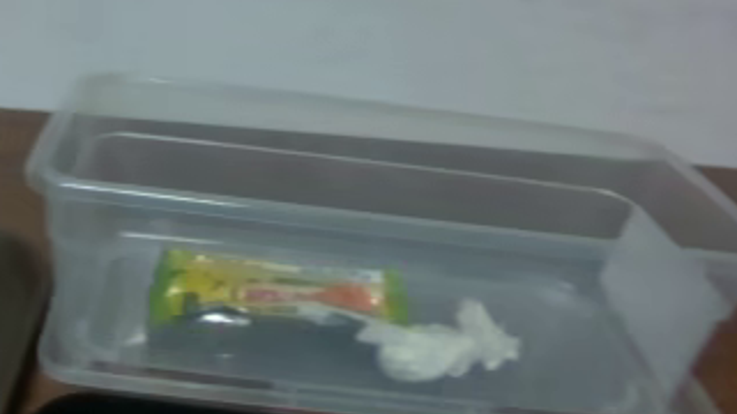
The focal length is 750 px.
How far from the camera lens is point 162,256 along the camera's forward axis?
314 millimetres

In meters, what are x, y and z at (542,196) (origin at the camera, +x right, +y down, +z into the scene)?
(0.095, -0.006, 0.450)

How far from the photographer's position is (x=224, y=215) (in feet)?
0.988

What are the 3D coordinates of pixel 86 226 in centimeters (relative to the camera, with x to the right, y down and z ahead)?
(-11.4, 0.8, 28.9)

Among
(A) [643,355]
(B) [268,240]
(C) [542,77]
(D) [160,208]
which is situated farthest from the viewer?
(C) [542,77]

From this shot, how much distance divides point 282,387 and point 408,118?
0.163 meters

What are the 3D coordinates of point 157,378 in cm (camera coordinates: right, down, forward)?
(-9.6, 7.9, 33.0)

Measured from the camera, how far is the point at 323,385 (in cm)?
35.0

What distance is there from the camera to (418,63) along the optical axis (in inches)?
24.56

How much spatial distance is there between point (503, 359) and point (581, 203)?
119 millimetres

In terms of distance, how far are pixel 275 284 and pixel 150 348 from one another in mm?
66

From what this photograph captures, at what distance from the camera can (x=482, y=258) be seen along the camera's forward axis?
1.231 feet

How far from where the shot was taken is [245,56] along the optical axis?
58.8 centimetres

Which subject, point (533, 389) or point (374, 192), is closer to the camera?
point (533, 389)

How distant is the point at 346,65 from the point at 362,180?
0.208 meters

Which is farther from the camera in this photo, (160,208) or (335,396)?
(335,396)

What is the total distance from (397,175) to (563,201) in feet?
0.313

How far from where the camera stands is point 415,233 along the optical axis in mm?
332

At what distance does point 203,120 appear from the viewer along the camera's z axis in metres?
0.393

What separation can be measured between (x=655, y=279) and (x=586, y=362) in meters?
0.055

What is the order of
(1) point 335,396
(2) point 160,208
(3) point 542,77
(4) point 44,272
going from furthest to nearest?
(3) point 542,77 > (4) point 44,272 > (1) point 335,396 > (2) point 160,208

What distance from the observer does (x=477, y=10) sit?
2.015 feet

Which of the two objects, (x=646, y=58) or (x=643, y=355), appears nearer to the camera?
(x=643, y=355)
